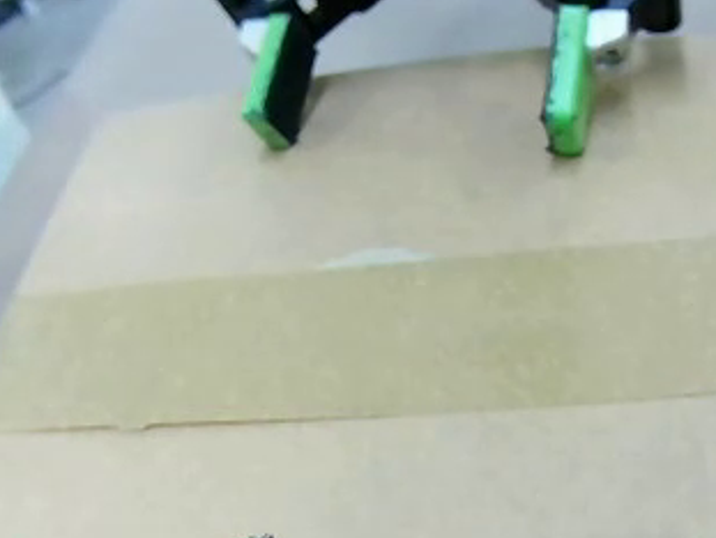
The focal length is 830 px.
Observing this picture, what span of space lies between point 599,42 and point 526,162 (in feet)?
0.13

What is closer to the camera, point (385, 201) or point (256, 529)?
point (256, 529)

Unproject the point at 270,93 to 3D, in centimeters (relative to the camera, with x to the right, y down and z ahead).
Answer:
(-2.7, -5.3, 25.2)

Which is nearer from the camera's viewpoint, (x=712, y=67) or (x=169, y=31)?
(x=712, y=67)

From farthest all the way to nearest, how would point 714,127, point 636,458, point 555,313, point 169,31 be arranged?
1. point 169,31
2. point 714,127
3. point 555,313
4. point 636,458

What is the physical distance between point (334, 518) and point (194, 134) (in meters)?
0.16

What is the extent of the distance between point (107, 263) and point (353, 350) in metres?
0.09

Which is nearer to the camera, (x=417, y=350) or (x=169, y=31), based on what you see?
(x=417, y=350)

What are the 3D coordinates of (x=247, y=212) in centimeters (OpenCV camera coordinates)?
(-3.2, -1.6, 23.8)

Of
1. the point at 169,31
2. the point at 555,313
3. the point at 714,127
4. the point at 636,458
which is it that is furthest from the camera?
the point at 169,31

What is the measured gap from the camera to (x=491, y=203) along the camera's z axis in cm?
22.3

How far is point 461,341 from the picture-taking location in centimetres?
18.9

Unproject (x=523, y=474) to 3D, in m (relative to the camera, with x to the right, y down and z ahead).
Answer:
(0.032, 0.040, 0.160)

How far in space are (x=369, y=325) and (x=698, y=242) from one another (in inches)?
3.23

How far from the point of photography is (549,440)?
0.540 feet

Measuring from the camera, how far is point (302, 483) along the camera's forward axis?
17.0 centimetres

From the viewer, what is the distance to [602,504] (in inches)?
5.92

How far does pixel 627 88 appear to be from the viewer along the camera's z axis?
0.816ft

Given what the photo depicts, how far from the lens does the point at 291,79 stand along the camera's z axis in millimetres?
265

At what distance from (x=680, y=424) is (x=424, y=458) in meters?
0.05

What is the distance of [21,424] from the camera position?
0.20 metres

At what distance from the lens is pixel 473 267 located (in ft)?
0.67

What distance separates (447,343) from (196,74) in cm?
40.1
